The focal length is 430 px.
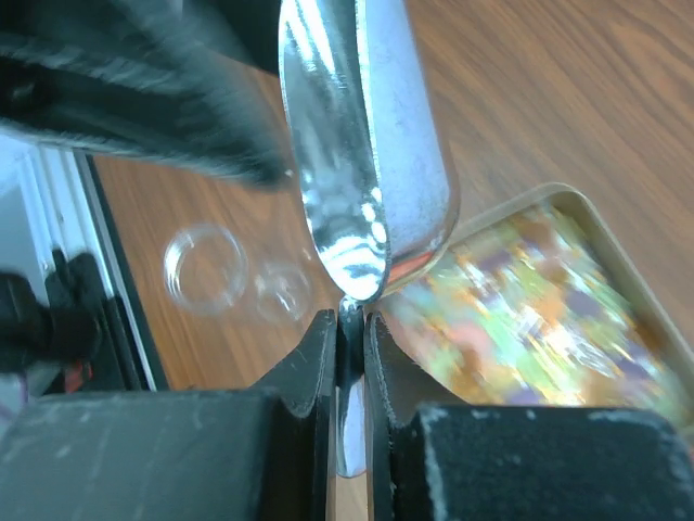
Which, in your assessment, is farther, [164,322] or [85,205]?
[85,205]

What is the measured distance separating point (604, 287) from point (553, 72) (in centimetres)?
19.8

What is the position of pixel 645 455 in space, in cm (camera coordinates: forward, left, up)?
(3.2, -2.2, -1.4)

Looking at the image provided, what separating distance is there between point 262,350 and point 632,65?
41.5cm

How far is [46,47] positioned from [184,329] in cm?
37.2

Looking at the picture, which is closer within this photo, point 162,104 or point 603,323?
point 162,104

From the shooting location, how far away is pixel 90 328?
451 mm

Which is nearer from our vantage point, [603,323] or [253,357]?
[603,323]

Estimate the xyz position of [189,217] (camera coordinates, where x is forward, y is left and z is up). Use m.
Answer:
(0.471, 0.184, 0.055)

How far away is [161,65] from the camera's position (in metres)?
0.106

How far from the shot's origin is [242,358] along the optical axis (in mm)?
416

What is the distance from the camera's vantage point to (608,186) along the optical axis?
34.7 centimetres

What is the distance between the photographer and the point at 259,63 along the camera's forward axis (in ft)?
0.616

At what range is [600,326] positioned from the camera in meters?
0.321

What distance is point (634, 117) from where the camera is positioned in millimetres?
351

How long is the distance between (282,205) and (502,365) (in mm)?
257

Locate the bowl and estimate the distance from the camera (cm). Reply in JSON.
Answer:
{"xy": [412, 152], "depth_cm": 10.8}

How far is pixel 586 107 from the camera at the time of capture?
365 mm
